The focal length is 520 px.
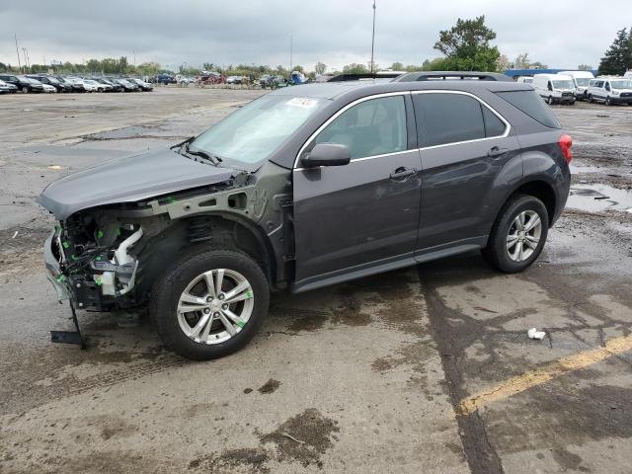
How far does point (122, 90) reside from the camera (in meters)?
60.7

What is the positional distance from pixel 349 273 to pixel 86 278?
1.89 meters

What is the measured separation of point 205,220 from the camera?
11.6 ft

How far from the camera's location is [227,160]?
394cm

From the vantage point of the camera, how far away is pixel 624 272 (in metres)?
5.26

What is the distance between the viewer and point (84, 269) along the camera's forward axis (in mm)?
3359

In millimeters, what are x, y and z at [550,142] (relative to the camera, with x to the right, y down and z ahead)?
(2242, -901, 5000)

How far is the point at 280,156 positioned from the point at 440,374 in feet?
6.04

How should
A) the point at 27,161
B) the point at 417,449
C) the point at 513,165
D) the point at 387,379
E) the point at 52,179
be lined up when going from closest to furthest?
the point at 417,449 < the point at 387,379 < the point at 513,165 < the point at 52,179 < the point at 27,161

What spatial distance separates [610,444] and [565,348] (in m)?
1.07

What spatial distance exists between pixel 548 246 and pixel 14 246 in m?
6.09

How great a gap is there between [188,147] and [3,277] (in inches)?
87.9

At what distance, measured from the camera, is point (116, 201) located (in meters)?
3.22

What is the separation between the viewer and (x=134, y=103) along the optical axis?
35.9m

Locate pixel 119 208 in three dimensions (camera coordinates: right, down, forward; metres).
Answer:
(-1.23, -0.18, 3.29)

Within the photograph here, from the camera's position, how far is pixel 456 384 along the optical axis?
3.30 metres

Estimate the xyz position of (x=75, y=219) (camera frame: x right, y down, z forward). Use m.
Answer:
(-1.60, -0.12, 3.49)

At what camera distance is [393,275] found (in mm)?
5156

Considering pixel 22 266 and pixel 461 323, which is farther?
pixel 22 266

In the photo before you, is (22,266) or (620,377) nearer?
(620,377)

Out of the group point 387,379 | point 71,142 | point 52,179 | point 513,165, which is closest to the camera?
point 387,379

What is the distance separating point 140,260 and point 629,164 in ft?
38.2

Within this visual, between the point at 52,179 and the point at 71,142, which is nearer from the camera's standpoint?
the point at 52,179
